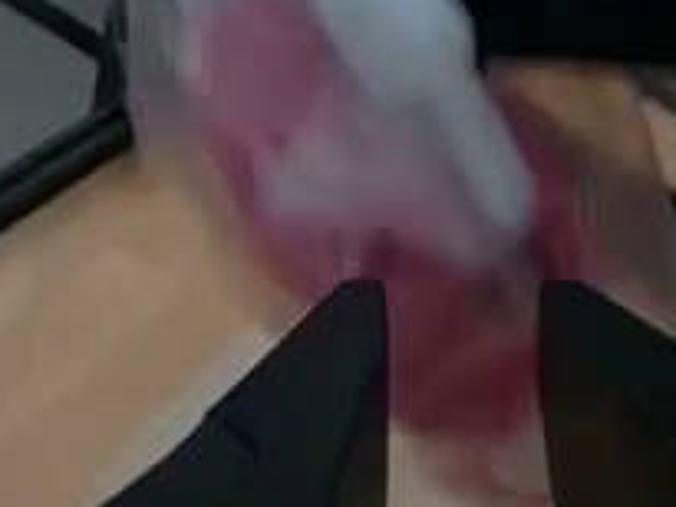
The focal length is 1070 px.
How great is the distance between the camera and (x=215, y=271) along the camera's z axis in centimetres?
52.7

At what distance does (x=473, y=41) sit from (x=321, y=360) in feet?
0.208

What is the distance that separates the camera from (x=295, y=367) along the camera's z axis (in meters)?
0.086

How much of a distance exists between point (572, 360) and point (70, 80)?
72.70 inches

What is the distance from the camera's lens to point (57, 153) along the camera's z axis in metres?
0.536

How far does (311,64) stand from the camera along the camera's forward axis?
0.126 metres

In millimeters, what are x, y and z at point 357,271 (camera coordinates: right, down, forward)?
(2, 2, 129)

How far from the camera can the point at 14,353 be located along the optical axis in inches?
18.34

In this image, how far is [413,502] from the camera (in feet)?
1.515

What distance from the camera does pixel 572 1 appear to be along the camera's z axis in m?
0.133

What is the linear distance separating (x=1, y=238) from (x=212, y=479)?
0.466 meters

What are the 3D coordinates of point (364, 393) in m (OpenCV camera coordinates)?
(0.002, 0.010, 0.082)

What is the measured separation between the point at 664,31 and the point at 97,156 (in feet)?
1.464

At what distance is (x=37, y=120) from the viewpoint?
5.778 feet

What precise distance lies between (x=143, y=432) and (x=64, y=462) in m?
0.035

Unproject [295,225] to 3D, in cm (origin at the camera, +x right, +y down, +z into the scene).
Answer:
(-0.5, -0.4, 13.0)

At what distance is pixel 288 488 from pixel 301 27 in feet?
0.233

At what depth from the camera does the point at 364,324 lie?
95 millimetres
